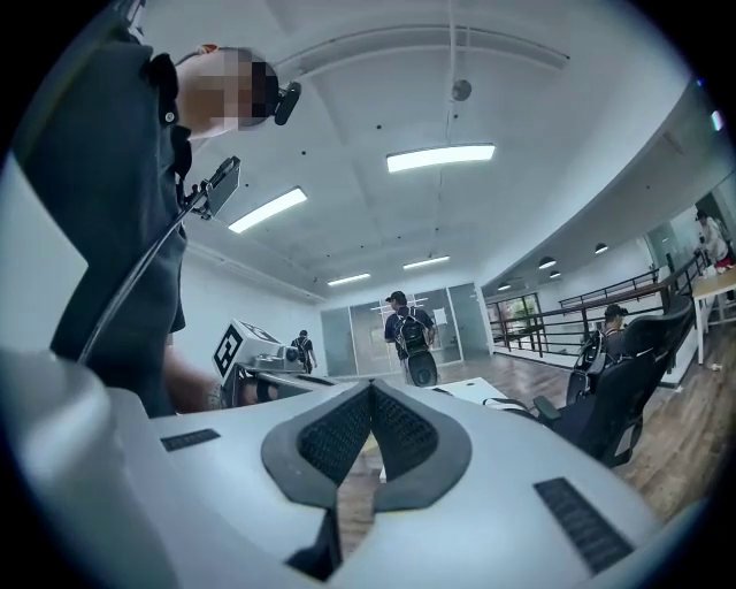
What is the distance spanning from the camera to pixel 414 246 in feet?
15.50

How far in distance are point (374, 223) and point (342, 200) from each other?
94.7 centimetres

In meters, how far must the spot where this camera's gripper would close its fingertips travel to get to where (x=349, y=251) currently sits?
4.75

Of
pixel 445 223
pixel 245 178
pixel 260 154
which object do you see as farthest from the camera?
pixel 445 223

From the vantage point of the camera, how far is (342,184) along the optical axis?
2593 mm

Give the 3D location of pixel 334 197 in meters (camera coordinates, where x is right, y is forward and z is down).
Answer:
(-0.664, 2.836, -1.743)

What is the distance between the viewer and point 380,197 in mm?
2964

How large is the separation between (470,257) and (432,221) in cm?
203.0

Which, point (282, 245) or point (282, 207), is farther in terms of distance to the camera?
point (282, 245)

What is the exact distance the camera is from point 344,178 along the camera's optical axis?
249.3 cm

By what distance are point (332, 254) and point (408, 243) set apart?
83.15 inches

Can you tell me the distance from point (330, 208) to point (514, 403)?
3614 millimetres

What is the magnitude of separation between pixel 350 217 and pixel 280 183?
1505mm

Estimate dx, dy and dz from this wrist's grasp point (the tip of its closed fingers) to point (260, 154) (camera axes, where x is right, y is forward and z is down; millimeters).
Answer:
(-1524, 1664, -1990)

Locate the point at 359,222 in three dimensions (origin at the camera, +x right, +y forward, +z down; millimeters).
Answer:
(-254, 3566, -1549)

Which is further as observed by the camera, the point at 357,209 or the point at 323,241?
the point at 323,241

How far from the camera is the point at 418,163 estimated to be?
150.9 cm

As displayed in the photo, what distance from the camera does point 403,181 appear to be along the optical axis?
103.73 inches

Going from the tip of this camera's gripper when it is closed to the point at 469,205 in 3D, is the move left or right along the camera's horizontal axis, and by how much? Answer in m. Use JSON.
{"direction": "right", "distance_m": 2.104}

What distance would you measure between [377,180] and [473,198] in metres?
2.00

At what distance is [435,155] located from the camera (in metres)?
1.42

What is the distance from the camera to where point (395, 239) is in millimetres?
4331

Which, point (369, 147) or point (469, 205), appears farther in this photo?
point (469, 205)

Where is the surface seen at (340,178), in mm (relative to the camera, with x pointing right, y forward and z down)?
(-487, 2477, -1867)

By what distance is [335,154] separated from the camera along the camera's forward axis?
6.735 ft

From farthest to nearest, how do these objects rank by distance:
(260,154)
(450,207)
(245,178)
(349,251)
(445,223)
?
(349,251) → (445,223) → (450,207) → (245,178) → (260,154)
